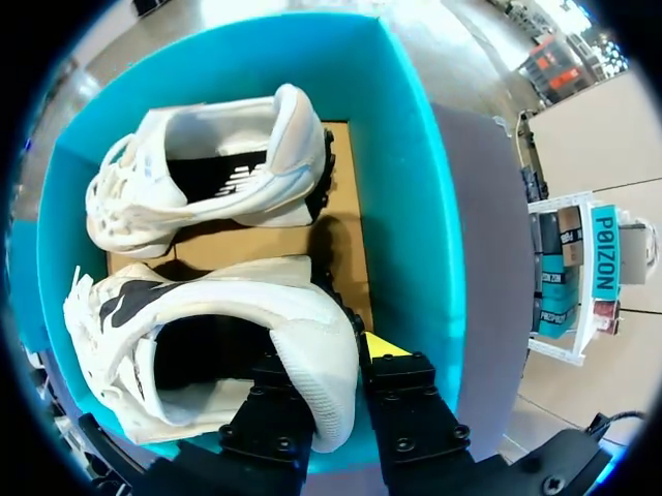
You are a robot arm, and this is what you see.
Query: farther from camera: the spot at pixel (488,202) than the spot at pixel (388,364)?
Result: yes
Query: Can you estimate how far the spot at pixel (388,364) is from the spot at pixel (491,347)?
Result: They're about 0.297 metres apart.
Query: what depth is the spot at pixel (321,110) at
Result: About 0.190 metres.
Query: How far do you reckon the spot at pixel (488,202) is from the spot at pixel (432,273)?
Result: Estimated: 0.243 metres.
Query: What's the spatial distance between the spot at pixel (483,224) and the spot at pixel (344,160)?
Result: That's roughly 0.206 metres.
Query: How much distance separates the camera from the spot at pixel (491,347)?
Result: 0.263 metres.
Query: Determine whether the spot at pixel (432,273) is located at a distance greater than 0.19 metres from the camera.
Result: no
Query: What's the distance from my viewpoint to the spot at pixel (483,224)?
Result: 0.258 metres or so.
